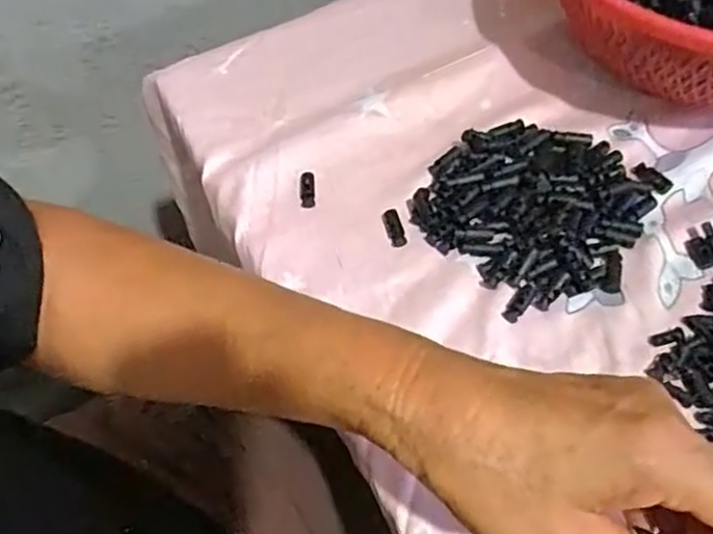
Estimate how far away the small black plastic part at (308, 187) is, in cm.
44.3
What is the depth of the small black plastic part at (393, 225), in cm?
42.0
